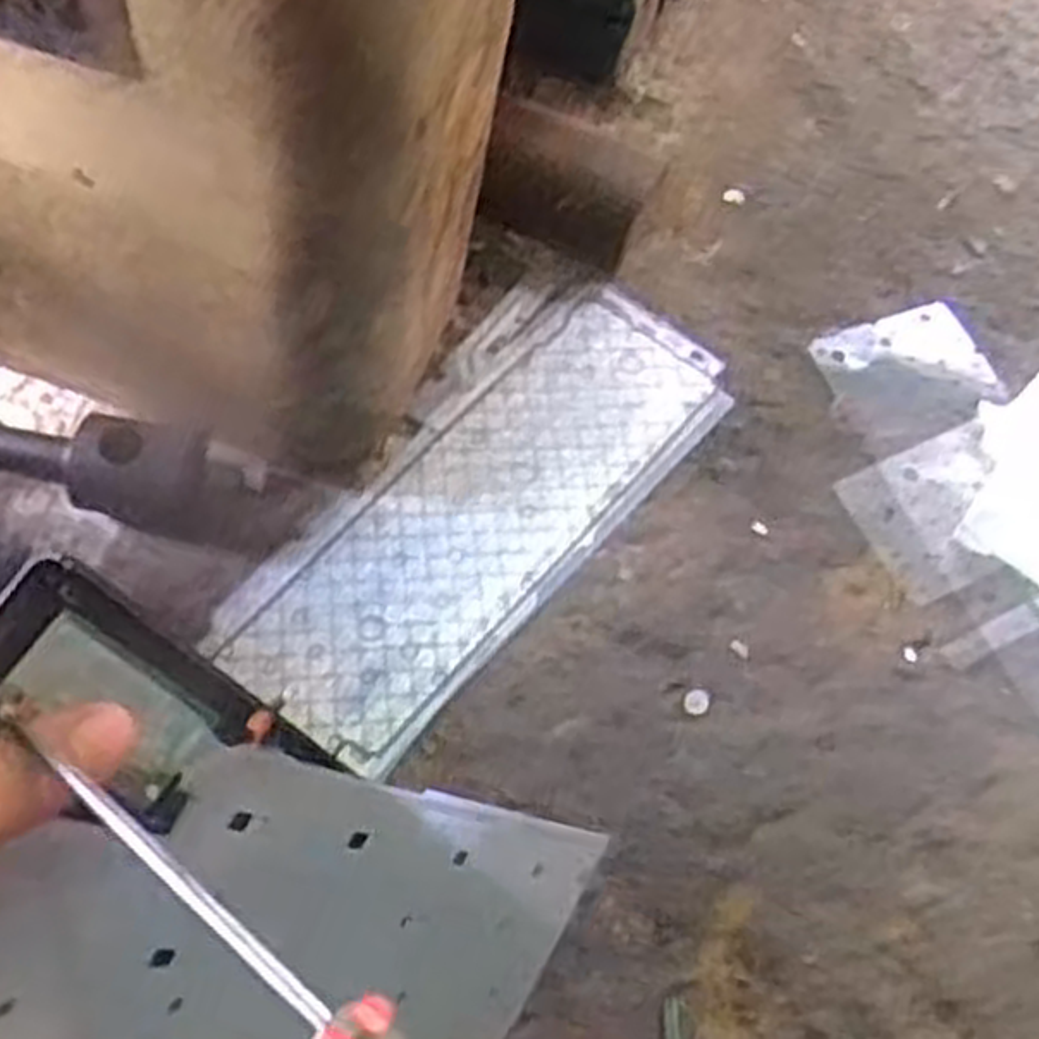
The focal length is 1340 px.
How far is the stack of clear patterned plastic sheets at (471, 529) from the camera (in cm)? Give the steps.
Edge pixels: (659, 316), (287, 717)
Actual size ~ 34.4 cm
Size in pixels = sqrt((659 - 287)**2 + (717 - 316)**2) = 547 px
Distance = focal length * actual size / size in pixels = 1340 * 34.4 / 547 = 84.3 cm
